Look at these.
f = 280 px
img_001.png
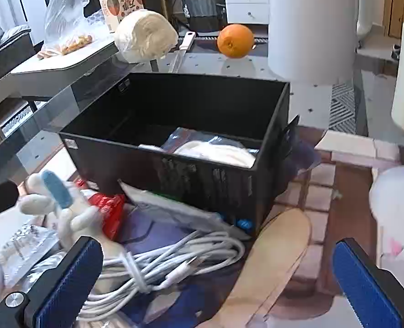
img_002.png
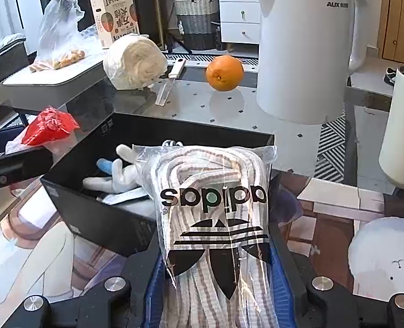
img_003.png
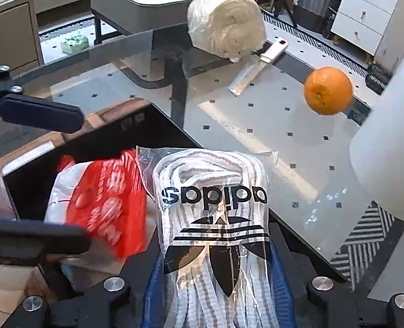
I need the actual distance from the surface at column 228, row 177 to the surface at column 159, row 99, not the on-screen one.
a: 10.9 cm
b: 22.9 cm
b

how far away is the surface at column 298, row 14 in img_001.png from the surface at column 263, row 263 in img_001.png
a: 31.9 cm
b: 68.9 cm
a

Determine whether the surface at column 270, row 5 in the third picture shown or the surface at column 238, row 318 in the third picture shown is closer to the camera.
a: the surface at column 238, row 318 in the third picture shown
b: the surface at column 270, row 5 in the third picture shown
a

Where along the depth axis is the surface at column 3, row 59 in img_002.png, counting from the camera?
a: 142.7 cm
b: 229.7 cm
a

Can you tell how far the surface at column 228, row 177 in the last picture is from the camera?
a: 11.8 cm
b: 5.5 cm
a

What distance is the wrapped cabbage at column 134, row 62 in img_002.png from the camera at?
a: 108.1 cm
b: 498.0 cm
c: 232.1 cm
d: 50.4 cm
d

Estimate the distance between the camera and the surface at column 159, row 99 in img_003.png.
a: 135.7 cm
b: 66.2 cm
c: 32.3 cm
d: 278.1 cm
c

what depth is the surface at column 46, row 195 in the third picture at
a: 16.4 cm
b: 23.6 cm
a

